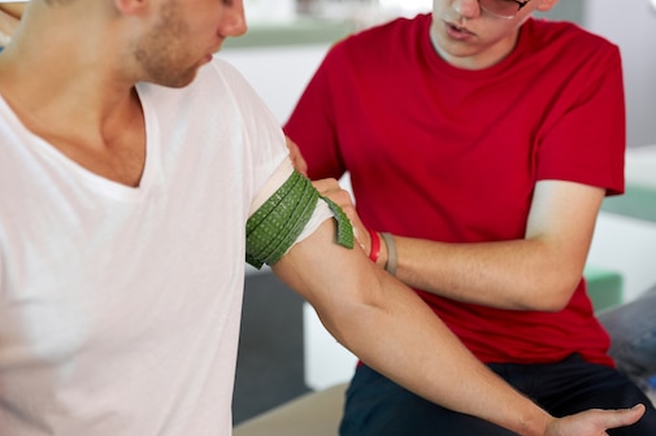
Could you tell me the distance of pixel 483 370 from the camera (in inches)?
56.8

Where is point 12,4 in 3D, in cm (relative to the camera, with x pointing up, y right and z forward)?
(29, -42, 142)

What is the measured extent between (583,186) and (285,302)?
8.18ft

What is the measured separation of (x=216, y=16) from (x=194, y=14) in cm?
3

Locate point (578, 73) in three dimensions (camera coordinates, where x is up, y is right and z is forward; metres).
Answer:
(0.23, 0.40, 1.68)

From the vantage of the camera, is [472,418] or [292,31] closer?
[472,418]

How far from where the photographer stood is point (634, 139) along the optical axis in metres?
5.17

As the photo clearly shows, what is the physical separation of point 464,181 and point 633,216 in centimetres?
166

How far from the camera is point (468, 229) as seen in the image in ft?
5.53

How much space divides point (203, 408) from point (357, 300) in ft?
0.89

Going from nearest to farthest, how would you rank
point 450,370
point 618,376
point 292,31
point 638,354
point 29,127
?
1. point 29,127
2. point 450,370
3. point 618,376
4. point 638,354
5. point 292,31

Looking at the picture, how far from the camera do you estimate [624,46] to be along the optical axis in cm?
532

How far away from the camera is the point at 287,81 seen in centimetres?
432

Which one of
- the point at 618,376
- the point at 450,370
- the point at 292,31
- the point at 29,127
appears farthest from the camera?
the point at 292,31

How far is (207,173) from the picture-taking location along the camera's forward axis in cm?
118

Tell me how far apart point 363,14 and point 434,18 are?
13.0 feet

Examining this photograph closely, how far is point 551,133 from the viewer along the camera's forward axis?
5.45 ft

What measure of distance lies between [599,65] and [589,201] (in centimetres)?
23

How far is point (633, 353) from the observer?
2025 mm

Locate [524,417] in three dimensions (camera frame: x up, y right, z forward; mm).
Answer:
(-273, 268, 1438)

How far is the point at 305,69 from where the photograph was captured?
440cm

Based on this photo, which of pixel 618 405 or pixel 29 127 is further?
pixel 618 405
